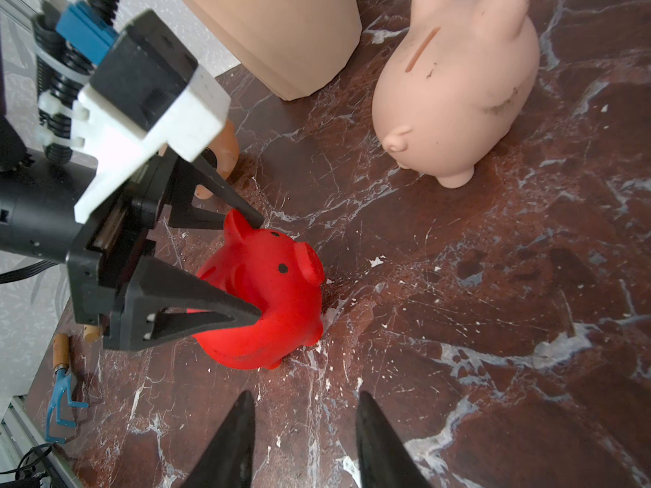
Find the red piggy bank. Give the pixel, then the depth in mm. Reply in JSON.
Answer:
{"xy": [285, 296], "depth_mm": 197}

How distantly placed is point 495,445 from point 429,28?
258 mm

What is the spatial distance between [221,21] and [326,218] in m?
0.234

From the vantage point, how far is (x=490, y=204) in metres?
0.236

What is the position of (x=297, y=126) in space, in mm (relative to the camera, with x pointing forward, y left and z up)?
(391, 43, 156)

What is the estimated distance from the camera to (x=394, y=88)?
0.200 meters

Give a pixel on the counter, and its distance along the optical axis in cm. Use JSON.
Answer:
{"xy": [512, 296], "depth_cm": 20.7}

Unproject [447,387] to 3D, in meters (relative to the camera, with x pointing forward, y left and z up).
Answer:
(0.204, -0.086, -0.096)

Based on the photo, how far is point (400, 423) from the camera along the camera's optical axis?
209 mm

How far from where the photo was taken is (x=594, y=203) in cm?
20.5

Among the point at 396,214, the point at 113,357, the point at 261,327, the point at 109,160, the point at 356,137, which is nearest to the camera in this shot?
the point at 109,160

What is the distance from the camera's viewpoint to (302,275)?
210 millimetres

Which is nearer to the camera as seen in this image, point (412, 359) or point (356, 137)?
point (412, 359)

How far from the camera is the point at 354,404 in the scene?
227mm

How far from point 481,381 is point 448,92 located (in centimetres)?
18.1

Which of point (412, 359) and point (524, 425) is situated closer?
point (524, 425)

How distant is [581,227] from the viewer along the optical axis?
20.4 cm

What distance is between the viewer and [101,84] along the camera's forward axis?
0.329ft

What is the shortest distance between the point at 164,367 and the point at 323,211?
11.27 inches
